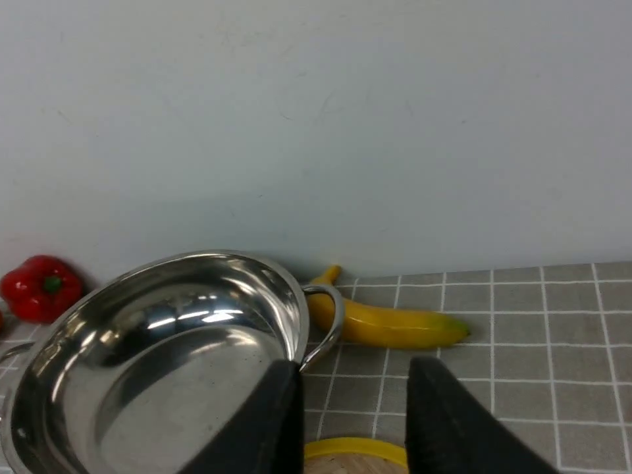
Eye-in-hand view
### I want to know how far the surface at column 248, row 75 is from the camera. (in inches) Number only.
21.2

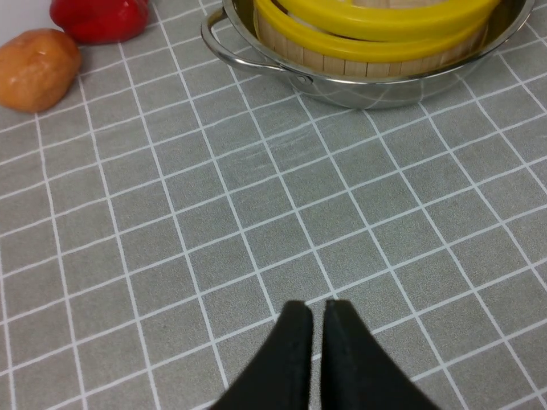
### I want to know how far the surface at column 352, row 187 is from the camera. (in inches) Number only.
16.7

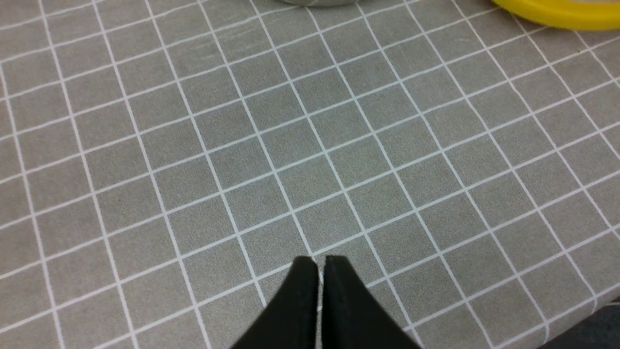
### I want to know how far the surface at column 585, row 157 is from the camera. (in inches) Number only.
15.2

